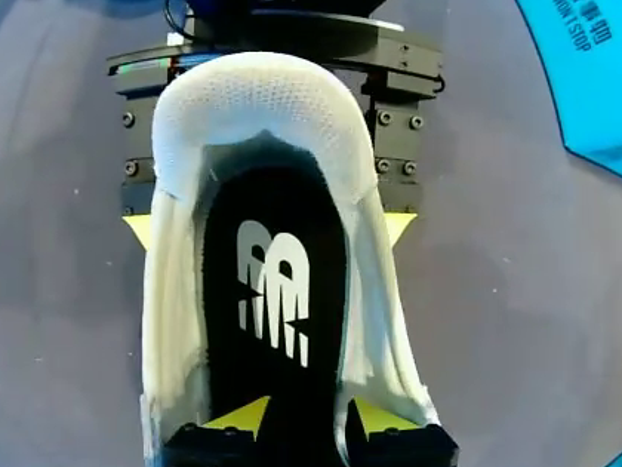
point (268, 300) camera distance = 12 centimetres
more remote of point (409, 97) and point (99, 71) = Point (99, 71)
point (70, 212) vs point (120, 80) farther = Point (70, 212)
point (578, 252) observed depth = 19 centimetres
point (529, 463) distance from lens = 18 centimetres
